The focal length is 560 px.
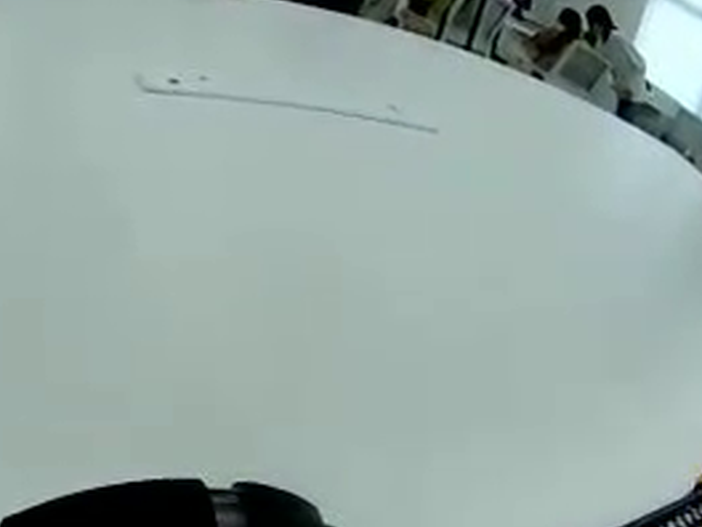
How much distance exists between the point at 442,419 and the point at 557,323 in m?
0.145

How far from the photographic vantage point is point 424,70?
2.687 feet

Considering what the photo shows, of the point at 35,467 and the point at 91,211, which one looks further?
the point at 91,211

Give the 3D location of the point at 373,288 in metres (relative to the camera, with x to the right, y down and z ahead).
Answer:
(0.012, 0.013, 0.297)

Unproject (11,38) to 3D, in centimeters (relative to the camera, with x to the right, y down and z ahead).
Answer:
(-31.7, -23.8, 45.8)

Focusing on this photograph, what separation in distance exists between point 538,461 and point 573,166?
0.549 m

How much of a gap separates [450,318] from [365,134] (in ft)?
0.768

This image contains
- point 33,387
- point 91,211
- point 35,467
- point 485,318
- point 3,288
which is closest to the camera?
point 35,467

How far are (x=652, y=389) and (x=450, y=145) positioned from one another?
308 mm

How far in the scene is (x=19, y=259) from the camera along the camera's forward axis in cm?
22.0

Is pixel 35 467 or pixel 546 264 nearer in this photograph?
pixel 35 467

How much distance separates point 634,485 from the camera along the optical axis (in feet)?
0.828

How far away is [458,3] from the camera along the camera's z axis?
120.06 inches

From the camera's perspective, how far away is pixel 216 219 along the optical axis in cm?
29.9

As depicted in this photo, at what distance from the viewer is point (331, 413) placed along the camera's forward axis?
21.6 centimetres

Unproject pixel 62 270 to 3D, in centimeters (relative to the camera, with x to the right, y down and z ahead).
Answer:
(-12.5, 0.1, 22.4)

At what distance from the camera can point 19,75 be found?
1.267ft

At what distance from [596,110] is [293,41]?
952mm

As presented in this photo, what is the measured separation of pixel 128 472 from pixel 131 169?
0.671 feet

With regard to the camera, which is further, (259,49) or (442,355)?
(259,49)

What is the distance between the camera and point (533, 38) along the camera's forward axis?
12.004ft

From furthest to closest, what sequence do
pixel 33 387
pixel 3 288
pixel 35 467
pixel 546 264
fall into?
pixel 546 264, pixel 3 288, pixel 33 387, pixel 35 467

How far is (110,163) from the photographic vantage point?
0.312 metres
